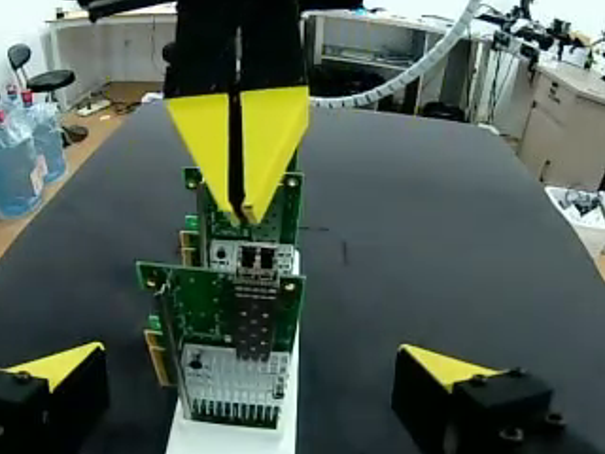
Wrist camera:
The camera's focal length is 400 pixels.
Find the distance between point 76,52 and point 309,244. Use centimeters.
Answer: About 308.1 cm
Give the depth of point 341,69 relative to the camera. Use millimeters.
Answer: About 2586 mm
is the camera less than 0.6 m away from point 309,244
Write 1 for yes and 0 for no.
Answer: 1
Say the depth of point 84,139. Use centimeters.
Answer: About 217.7 cm
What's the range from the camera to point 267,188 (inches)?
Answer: About 4.9 in
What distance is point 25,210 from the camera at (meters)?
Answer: About 1.535 m
